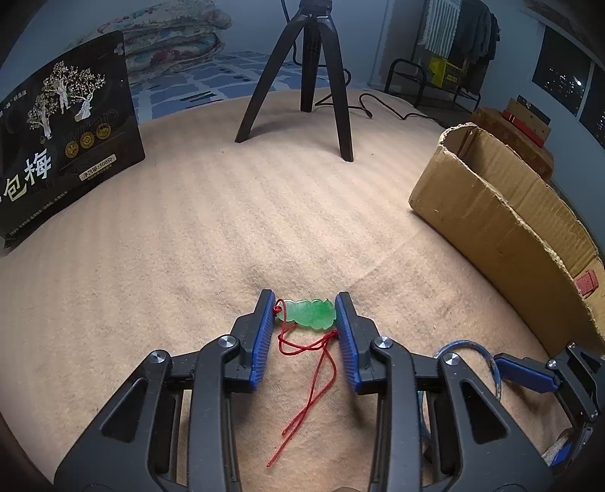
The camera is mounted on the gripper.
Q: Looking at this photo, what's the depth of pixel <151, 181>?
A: 17.4 cm, roughly.
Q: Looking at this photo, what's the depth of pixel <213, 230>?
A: 14.6 cm, roughly.
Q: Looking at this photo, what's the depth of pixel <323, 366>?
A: 10.0 cm, roughly.
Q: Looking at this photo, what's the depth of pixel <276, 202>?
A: 16.9 cm, roughly.
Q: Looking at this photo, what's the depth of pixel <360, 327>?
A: 8.9 cm, roughly.
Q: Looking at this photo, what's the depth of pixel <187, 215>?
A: 15.3 cm, roughly.
